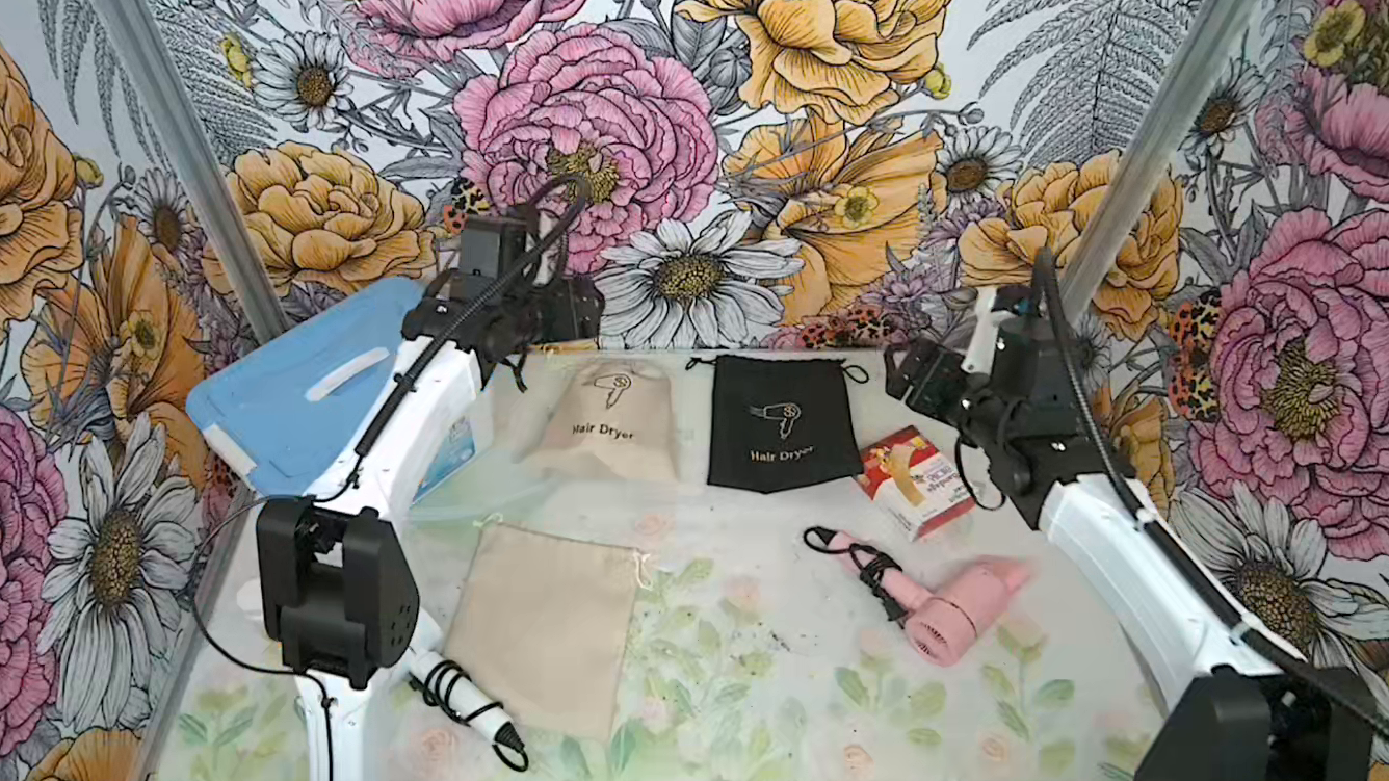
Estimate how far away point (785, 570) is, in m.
1.004
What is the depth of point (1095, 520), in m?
0.553
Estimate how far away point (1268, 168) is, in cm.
83.6
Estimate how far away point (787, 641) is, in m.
0.931
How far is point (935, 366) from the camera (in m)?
0.756
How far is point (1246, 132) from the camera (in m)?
0.864
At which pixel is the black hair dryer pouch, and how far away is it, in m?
(783, 419), 1.156 m
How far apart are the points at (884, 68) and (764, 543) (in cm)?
59.8
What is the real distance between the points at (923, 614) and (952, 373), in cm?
31.9
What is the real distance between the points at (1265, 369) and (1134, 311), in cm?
23.8
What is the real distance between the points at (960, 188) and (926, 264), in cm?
12.4
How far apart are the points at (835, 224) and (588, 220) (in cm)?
34.6
